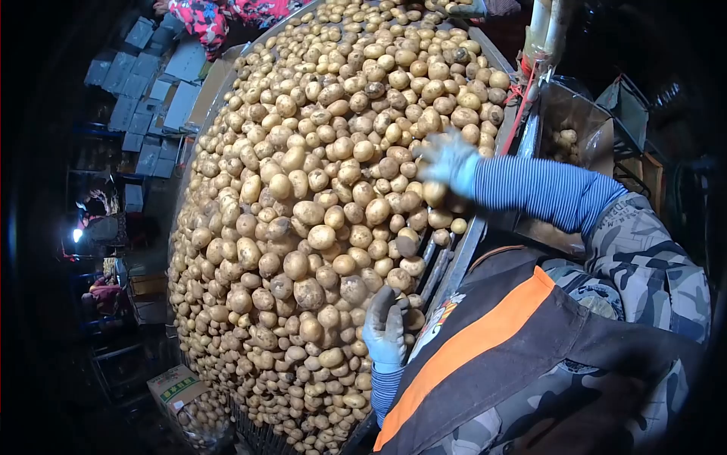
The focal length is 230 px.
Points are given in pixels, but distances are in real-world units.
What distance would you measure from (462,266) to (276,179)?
382 mm

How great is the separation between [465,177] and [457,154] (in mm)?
38

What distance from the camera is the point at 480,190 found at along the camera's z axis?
1.082 feet

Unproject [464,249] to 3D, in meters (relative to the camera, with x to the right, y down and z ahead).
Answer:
(0.175, 0.032, 0.410)

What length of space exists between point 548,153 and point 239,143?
0.813m

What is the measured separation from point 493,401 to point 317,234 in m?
0.346

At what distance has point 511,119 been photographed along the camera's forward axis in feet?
1.236

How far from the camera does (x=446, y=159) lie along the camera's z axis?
34.7 centimetres

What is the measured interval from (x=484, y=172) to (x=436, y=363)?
0.286 meters

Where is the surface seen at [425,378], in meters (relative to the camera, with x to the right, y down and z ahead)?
(0.051, 0.137, 0.183)

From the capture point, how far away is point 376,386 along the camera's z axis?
30.7cm

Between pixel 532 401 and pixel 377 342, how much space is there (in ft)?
0.837

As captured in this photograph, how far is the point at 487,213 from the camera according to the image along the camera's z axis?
0.399 metres

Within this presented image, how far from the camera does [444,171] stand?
347 millimetres

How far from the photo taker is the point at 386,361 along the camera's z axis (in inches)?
12.00

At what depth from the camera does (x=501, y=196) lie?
12.94 inches

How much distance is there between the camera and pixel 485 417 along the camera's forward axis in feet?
0.338

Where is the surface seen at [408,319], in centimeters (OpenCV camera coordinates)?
(7.6, 17.8, 44.7)
